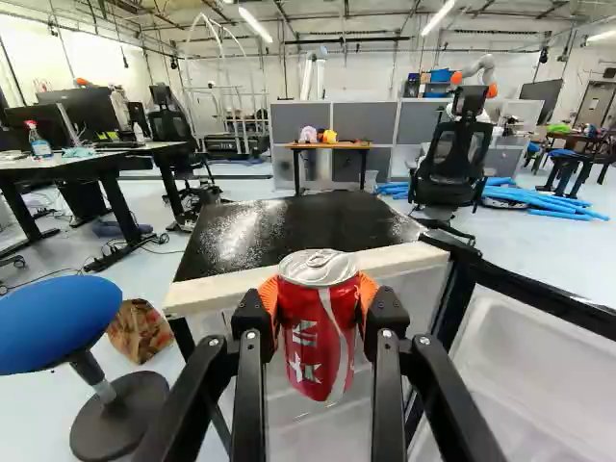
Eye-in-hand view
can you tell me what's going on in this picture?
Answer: a gripper is holding a red soda can in front of a black-topped surface in a workshop-like room with desks, office chairs and grey partitions.
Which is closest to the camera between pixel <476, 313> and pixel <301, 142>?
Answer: pixel <476, 313>
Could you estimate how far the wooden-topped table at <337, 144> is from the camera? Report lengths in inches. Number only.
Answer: 107.3
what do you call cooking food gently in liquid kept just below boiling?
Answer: simmering
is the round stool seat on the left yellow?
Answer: no, it's blue.
